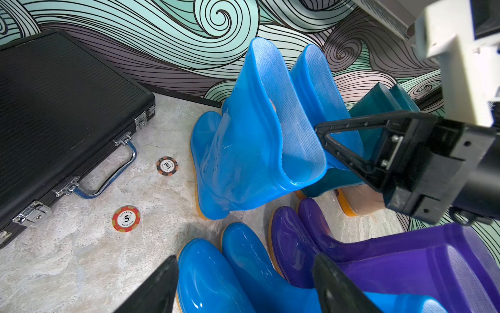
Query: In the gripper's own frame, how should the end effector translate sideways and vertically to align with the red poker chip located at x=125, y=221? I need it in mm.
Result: 204 millimetres to the left, 132 millimetres down.
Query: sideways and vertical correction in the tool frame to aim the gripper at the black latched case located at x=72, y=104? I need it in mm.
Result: 281 millimetres to the left, 35 millimetres up.
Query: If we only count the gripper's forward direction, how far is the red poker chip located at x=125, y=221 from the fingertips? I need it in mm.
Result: ~159 millimetres.
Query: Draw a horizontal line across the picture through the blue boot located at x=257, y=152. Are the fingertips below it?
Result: Yes.
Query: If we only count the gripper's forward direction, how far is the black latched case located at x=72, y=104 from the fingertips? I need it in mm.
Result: ~227 millimetres.
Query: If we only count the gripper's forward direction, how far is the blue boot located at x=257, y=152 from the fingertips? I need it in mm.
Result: ~97 millimetres.
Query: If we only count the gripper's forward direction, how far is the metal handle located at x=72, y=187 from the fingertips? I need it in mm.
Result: ~155 millimetres.
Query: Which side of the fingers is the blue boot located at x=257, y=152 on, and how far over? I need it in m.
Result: 0.011 metres to the right.
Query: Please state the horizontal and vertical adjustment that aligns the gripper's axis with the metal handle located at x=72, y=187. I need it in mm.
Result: 263 millimetres to the left, 65 millimetres down.
